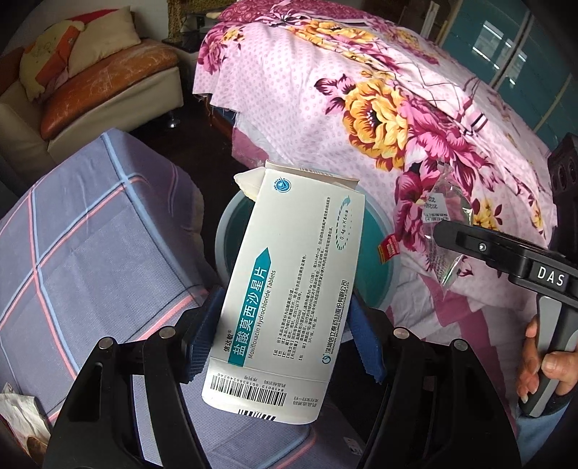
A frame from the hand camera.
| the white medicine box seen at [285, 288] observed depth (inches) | 4.0 |
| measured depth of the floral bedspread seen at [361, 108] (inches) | 9.5 |
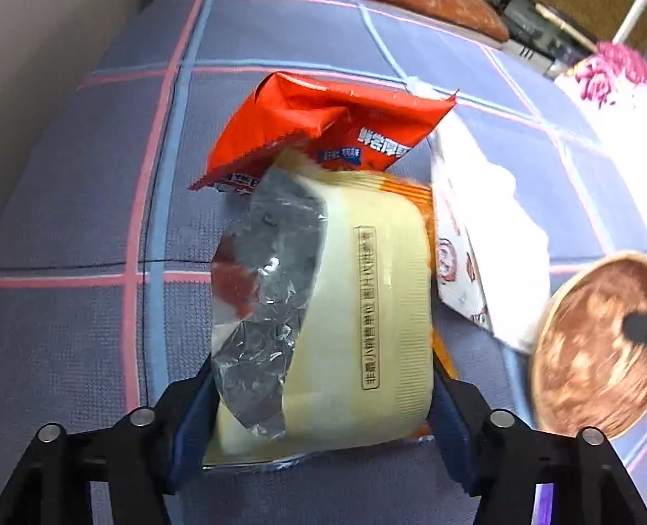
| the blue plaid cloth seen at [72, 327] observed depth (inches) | 4.4 |
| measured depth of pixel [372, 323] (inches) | 3.4 |
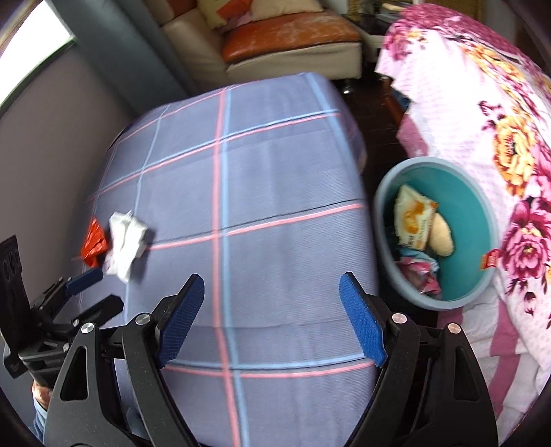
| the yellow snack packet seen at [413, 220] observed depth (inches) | 12.7 |
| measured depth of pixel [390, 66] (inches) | 16.3 |
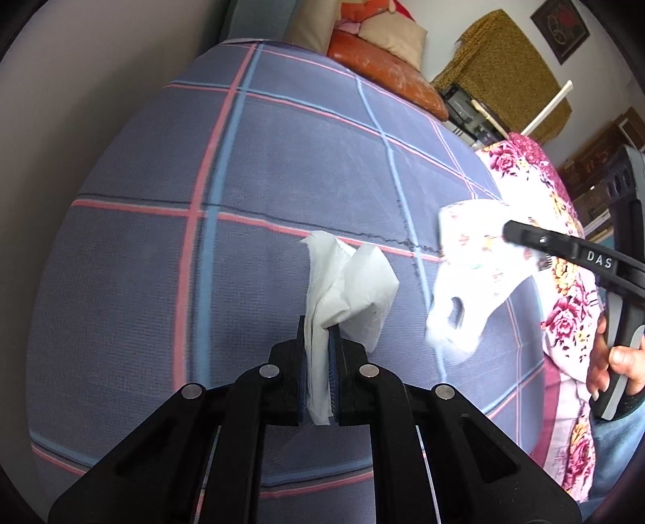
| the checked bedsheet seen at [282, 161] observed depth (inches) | 7.0 |
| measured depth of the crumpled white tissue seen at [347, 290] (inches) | 4.1 |
